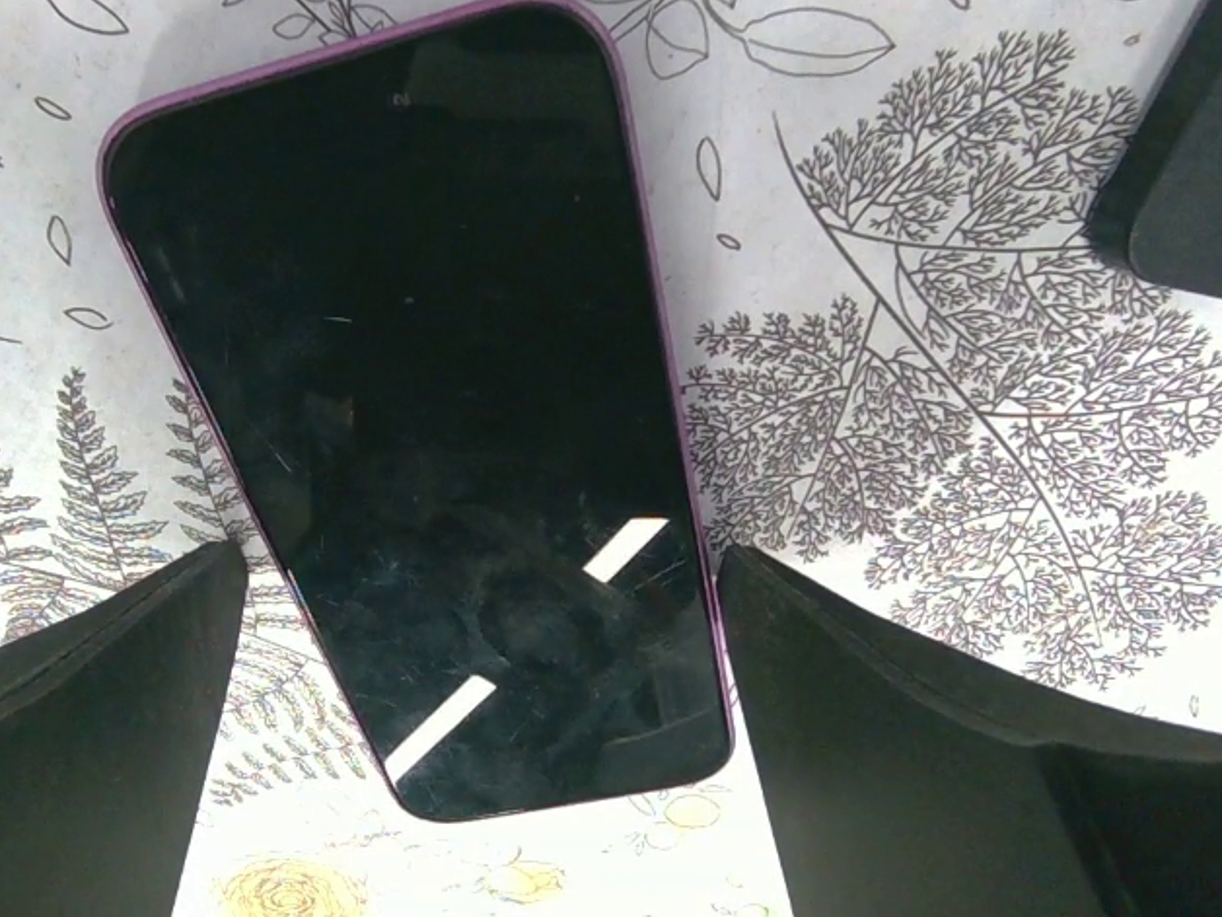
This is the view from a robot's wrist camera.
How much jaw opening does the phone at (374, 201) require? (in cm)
About 6.9 cm
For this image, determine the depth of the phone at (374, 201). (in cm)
About 11.2 cm
